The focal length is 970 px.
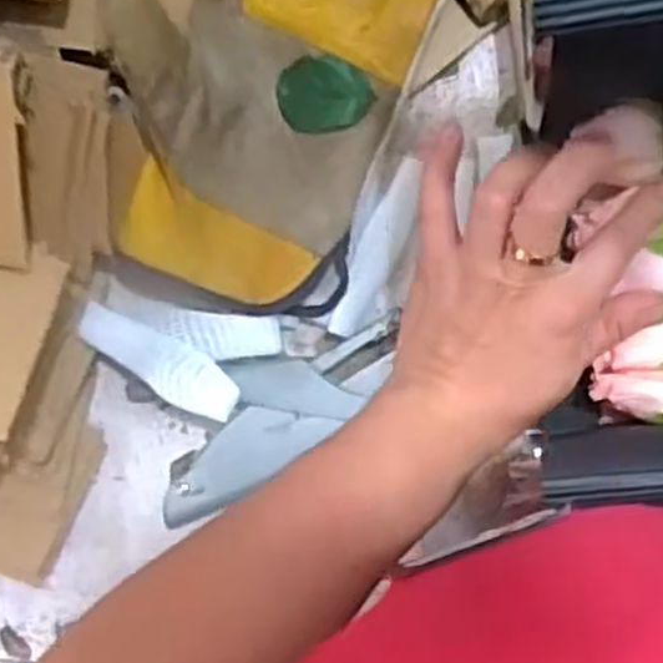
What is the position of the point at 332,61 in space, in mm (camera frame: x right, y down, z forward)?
(2, -120, 465)

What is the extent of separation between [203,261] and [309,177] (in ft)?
0.216

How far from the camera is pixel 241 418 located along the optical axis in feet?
1.605

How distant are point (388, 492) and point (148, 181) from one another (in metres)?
0.195

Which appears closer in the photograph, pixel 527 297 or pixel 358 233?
pixel 527 297

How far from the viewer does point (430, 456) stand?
38.6 cm

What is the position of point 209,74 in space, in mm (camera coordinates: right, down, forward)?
(-52, -113, 468)

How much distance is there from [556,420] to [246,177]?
0.186m

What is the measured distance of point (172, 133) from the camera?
0.453m

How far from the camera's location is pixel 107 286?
522 mm

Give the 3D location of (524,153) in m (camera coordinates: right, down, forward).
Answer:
(0.078, -0.071, 0.400)

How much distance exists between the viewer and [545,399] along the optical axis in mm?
403

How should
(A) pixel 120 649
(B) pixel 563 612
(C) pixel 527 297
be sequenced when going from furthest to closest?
(C) pixel 527 297 → (A) pixel 120 649 → (B) pixel 563 612

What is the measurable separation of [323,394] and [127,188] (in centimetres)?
12.9

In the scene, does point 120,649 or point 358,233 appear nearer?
point 120,649

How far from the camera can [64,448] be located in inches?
20.09

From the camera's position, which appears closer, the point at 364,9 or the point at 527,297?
the point at 527,297

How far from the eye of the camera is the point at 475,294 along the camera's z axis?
39.9 cm

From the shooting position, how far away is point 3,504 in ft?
1.652

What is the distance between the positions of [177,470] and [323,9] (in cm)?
22.8

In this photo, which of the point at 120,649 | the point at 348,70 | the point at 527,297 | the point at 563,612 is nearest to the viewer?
the point at 563,612

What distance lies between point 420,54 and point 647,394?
0.621 ft

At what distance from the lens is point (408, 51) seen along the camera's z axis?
46.9cm
